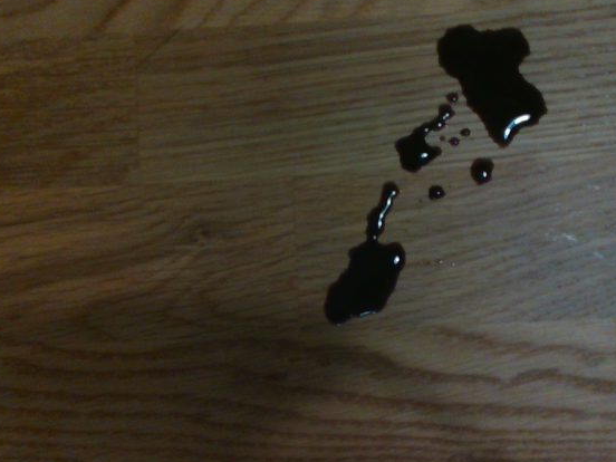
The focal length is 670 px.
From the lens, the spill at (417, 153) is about 296 mm away.
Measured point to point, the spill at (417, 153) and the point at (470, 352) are 89 mm apart.
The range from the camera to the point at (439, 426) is 282 mm.
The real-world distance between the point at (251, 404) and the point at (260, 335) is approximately 29 mm.
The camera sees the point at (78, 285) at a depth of 298 mm.
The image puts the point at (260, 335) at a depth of 291 mm.
